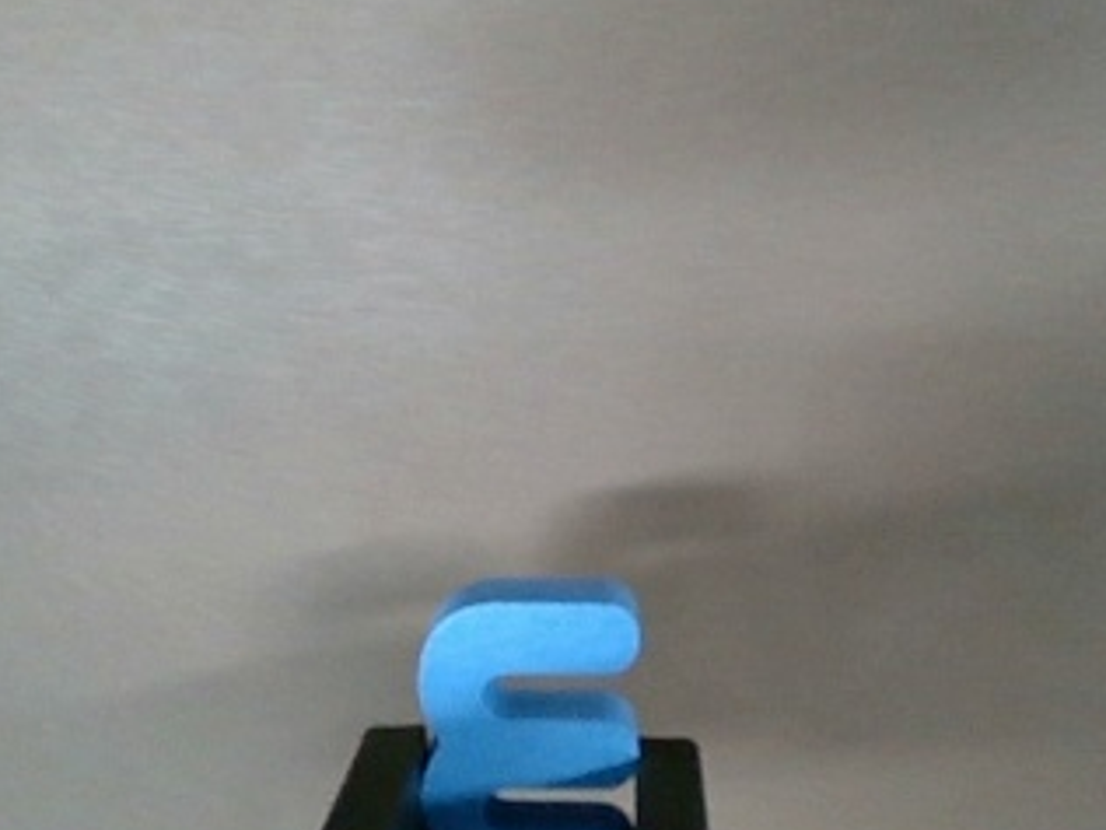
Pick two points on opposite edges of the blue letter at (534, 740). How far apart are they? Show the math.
Physical size ~ 2.2 cm
Endpoints: (435, 740), (638, 740)
Apparent size = 638 - 435 = 203 px
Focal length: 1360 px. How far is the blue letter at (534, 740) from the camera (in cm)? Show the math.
Depth = focal length * physical size / apparent size = 1360 * 2.2 / 203 = 14.7 cm
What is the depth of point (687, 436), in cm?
19.4
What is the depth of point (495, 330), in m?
0.19
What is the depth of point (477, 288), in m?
0.19
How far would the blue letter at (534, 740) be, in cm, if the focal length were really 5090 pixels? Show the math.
Depth = focal length * physical size / apparent size = 5090 * 2.2 / 203 = 55.2 cm
